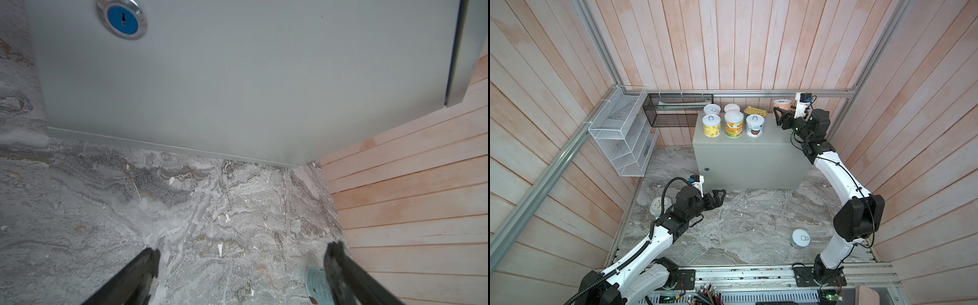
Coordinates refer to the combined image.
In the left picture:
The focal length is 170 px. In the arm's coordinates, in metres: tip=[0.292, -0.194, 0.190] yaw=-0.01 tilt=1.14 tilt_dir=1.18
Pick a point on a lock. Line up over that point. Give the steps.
Lock: pixel (122, 15)
Spot straight below the gripper: (145, 263)
Offset right in the image ≈ -0.090 m
Offset up in the image ≈ 0.119 m
Image right, in the arm's axes = (cos(yaw), sin(yaw)) = (cos(-0.01), sin(-0.01)) = (1.000, -0.010)
Image up, in the arm's axes = (-sin(yaw), cos(yaw)) = (0.010, 1.000)
Move = offset right × image right + offset up × image up = -0.090 × (1.000, -0.010) + 0.119 × (0.010, 1.000) = (-0.089, 0.120) m
Goal = tip + move = (0.292, -0.194) + (-0.089, 0.120) = (0.203, -0.074) m
Distance to move = √((-0.089)² + 0.120²) = 0.149 m
Already lined up (within 0.02 m)? 0.149 ≥ 0.02, so no
